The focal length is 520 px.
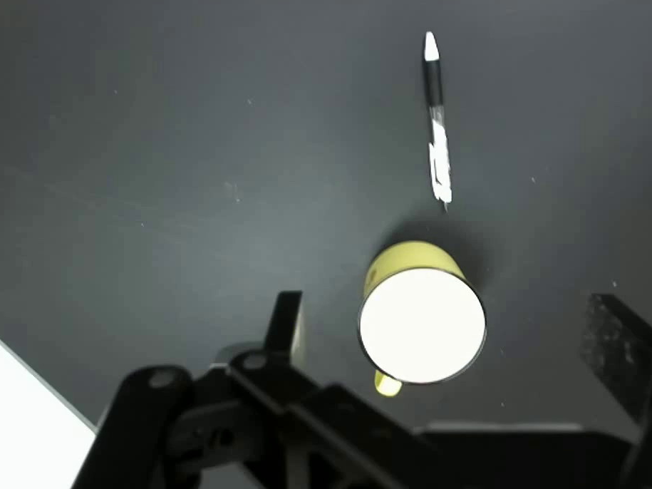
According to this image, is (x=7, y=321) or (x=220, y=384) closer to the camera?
(x=220, y=384)

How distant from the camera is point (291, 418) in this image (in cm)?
9.3

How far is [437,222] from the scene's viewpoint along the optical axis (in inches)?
17.84

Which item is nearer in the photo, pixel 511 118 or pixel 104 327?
pixel 511 118

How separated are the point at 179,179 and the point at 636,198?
39.2cm

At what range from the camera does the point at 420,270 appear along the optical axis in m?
0.376

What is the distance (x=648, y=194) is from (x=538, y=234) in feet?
0.309

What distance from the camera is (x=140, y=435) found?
0.093 meters

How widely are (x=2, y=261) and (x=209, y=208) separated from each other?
0.208m

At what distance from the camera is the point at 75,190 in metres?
0.475

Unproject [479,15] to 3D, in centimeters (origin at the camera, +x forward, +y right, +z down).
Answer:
(40.3, 11.9, -17.7)

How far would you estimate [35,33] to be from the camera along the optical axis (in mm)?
438

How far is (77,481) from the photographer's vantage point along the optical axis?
0.084m

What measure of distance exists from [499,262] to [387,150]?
142 millimetres

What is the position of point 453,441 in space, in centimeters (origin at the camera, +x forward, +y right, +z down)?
(9.2, 2.3, 3.5)

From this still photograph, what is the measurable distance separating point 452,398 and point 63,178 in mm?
411

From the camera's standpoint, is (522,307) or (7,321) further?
(7,321)

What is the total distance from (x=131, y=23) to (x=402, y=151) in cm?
24.1

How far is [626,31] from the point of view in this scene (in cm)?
39.6

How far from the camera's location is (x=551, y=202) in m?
0.439

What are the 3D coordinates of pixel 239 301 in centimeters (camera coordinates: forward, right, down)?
(49.2, -8.0, 5.4)

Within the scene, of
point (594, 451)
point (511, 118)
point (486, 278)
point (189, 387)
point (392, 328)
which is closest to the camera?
point (594, 451)

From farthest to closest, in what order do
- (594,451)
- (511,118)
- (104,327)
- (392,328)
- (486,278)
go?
(104,327), (486,278), (511,118), (392,328), (594,451)
